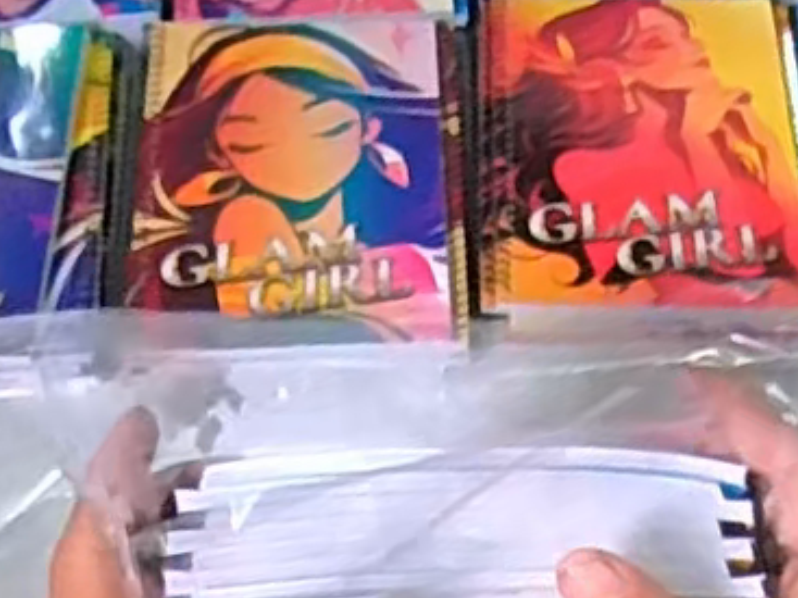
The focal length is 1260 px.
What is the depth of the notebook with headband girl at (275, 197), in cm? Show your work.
Opposite edges: (134, 180), (460, 180)
Real span ≈ 15.8 cm
Span in pixels = 460 − 134 = 326 px
Distance from the camera = focal length × real span ÷ span in pixels = 1260 × 15.8 ÷ 326 = 61.1 cm
